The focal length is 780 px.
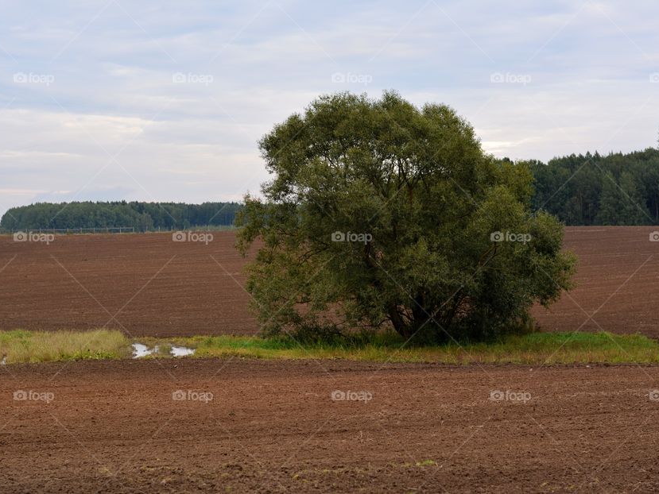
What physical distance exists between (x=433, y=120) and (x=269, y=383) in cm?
1653

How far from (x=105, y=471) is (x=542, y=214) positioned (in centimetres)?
2536

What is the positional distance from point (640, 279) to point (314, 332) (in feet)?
114

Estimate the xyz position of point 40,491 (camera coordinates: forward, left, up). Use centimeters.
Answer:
(1027, 381, -322)

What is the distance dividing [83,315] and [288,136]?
19.8 meters

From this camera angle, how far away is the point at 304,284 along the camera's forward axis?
31760 mm

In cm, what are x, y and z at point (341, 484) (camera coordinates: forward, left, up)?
(1038, -16, -318)

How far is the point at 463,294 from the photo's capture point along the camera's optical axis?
101ft

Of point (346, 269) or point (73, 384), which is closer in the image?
point (73, 384)

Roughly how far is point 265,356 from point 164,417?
11.4 metres

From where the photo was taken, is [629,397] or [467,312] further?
[467,312]

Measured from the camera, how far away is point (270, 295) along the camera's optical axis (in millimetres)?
31866

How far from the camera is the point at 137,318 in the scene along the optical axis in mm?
43251

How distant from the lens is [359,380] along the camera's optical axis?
64.4 feet

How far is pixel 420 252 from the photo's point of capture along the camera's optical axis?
94.4 feet

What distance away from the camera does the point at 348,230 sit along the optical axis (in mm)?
30088

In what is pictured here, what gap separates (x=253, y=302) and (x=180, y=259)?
4734cm

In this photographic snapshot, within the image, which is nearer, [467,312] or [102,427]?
[102,427]

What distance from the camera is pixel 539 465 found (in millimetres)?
11146

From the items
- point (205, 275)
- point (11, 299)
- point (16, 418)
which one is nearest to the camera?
point (16, 418)

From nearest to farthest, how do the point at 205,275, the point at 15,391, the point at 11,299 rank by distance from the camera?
the point at 15,391 → the point at 11,299 → the point at 205,275

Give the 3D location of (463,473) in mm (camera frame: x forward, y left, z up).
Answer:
(10812, -1874, -3165)

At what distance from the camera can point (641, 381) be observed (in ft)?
61.3
